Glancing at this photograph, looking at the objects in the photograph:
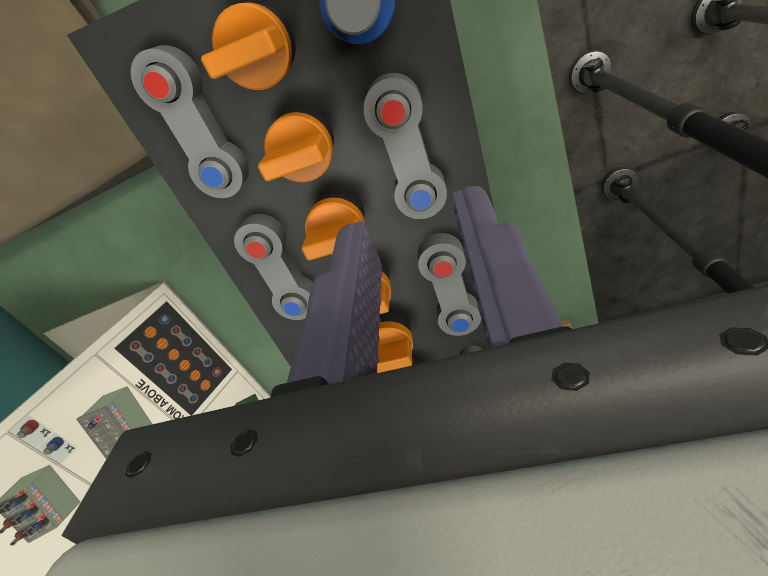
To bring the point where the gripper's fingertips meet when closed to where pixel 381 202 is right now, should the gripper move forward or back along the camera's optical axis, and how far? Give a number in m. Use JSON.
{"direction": "forward", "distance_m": 0.066}

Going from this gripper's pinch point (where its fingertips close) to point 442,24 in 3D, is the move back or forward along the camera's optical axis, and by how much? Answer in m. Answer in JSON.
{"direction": "forward", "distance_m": 0.020}

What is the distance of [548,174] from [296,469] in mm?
382

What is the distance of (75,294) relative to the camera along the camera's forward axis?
481 mm

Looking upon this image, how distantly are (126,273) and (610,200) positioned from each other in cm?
127.4

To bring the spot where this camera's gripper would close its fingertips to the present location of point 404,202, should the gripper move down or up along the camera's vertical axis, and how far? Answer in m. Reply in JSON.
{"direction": "up", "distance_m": 0.021}

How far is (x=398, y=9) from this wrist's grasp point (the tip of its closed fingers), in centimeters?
9.2

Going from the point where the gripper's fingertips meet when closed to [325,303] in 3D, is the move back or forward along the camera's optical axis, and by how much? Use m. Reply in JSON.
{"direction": "back", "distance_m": 0.037}

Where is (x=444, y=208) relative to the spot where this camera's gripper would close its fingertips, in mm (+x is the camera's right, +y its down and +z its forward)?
(20, -20, 67)

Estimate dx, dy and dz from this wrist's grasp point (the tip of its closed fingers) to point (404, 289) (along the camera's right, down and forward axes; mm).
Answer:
(1, 22, 99)

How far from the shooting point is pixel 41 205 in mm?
384

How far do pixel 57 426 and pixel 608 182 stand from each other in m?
1.321

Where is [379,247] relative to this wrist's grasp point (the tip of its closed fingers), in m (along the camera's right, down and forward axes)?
(-0.014, -0.002, 0.082)

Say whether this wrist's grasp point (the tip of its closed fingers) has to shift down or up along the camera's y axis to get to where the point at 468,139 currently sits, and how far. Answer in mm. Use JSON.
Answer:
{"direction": "up", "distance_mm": 49}

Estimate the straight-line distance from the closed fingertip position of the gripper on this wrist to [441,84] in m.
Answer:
0.077

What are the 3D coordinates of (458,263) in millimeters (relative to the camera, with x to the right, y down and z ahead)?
(40, -13, 224)

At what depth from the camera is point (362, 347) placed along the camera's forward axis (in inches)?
4.24

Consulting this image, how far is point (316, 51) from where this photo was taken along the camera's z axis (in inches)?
6.99

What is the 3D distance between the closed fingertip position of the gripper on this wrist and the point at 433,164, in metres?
0.068

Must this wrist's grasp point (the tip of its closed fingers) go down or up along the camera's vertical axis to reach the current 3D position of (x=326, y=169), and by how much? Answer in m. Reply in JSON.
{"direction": "up", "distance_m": 0.032}
